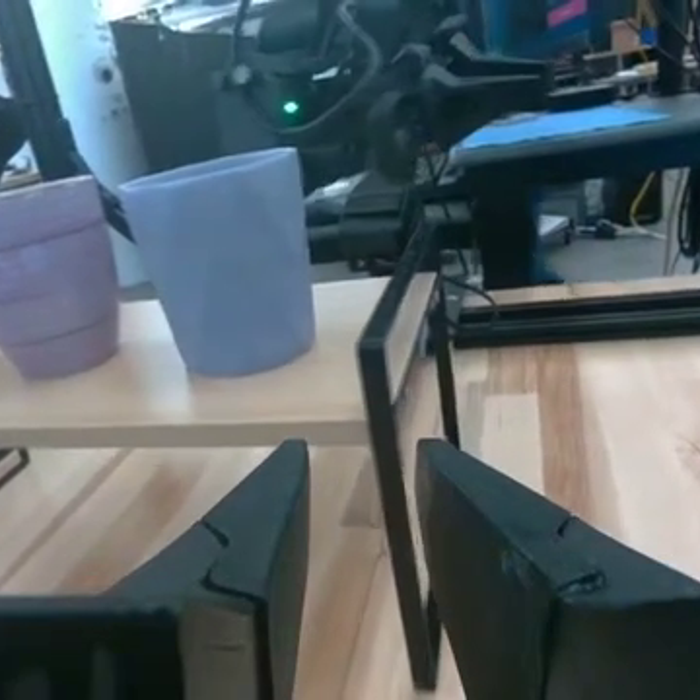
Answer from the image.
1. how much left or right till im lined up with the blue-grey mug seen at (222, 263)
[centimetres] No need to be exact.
5 centimetres to the left
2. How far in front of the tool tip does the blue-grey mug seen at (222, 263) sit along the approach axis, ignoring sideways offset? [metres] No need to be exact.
0.19 metres
